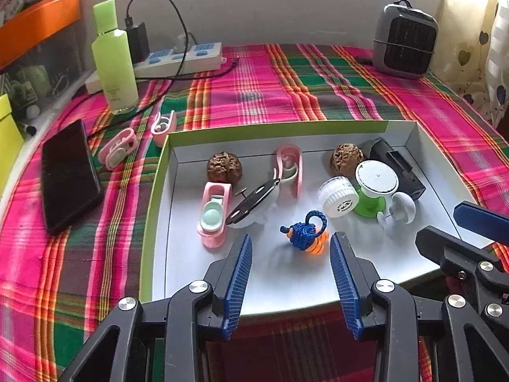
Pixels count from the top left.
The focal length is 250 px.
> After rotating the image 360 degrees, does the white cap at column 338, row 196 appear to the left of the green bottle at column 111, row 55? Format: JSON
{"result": "no"}
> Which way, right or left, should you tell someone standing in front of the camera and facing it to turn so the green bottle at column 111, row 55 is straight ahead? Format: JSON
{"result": "right"}
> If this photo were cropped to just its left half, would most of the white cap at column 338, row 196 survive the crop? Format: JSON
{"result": "no"}
